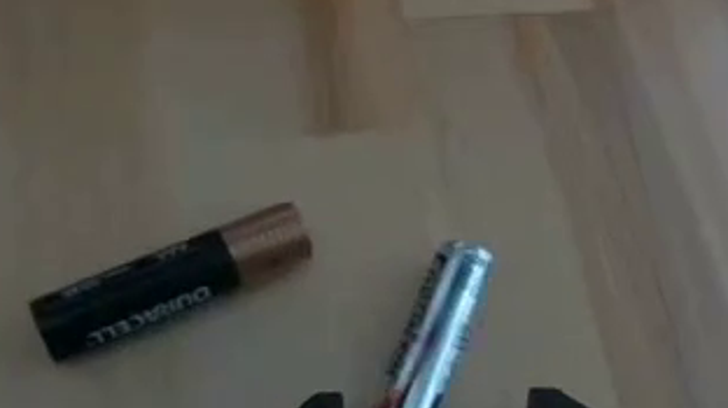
Q: Figure out whether point column 145, row 369 or point column 143, row 78 is nearer the camera.
A: Point column 145, row 369
Q: Figure out whether point column 337, row 327 or point column 712, row 143 is nearer the camera.
A: Point column 337, row 327
Q: Figure out whether point column 549, row 1 or point column 418, row 381 is nearer the camera.
A: Point column 418, row 381
Q: Distance of point column 199, row 164 from the lens?
A: About 132 mm
Q: Can you estimate how far point column 712, row 143 is from point column 418, row 381?
A: About 81 mm
